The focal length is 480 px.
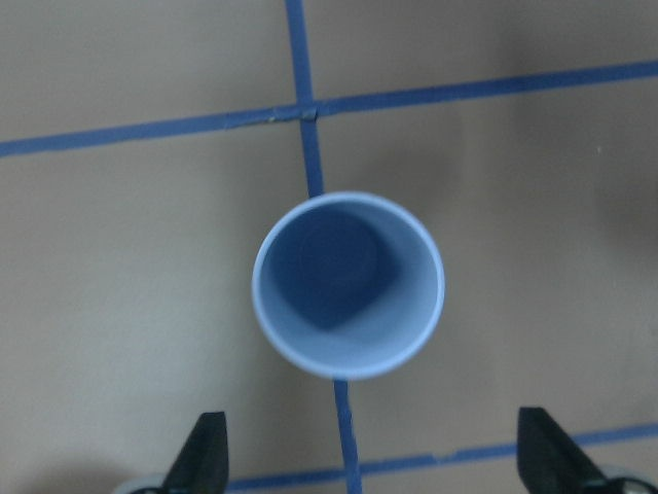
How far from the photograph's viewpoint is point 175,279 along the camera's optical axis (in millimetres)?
303

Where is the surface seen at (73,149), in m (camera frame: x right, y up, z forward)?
(-0.158, 0.058, 0.288)

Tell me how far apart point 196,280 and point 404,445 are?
0.576 feet

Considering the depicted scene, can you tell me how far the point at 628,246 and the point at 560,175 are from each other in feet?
0.212

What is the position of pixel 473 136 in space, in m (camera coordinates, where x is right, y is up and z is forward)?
(0.082, 0.066, 0.291)

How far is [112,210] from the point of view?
0.966 feet

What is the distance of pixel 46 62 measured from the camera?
10.98 inches

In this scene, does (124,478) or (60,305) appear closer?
(60,305)

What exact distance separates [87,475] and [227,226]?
0.197 meters

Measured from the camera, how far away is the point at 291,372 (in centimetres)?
31.4

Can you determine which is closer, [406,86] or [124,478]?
[406,86]

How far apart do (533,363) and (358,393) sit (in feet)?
0.381

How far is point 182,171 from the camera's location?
11.48 inches

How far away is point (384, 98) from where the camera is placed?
28.6cm

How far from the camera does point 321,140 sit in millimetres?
290

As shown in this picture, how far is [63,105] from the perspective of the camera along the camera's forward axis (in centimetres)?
28.3

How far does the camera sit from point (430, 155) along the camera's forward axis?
0.293 m

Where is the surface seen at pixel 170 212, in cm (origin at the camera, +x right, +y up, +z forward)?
(-10.3, 2.1, 29.6)

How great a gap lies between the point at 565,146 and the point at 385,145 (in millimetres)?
111

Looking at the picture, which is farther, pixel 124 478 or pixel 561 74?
pixel 124 478

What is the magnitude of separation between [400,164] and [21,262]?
0.243m
